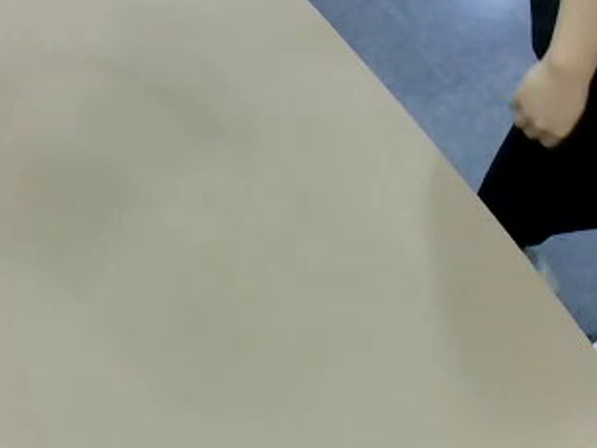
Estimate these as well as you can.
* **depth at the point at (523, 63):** 84.8 in
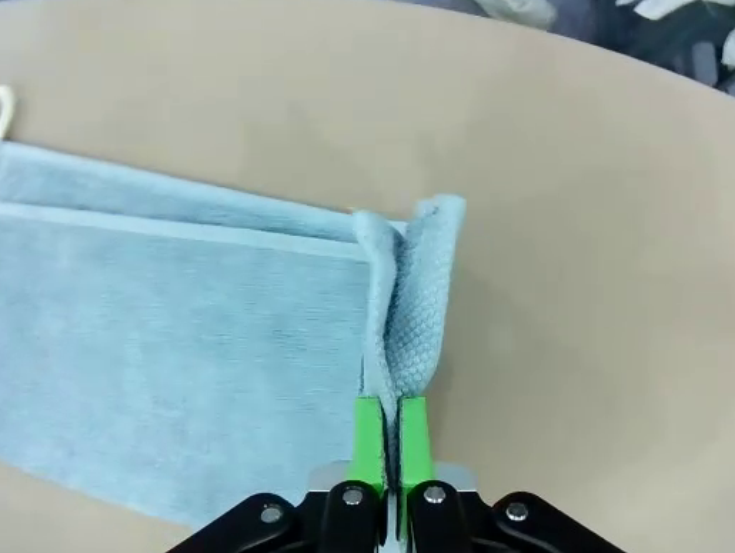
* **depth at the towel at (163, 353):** 9.7 in
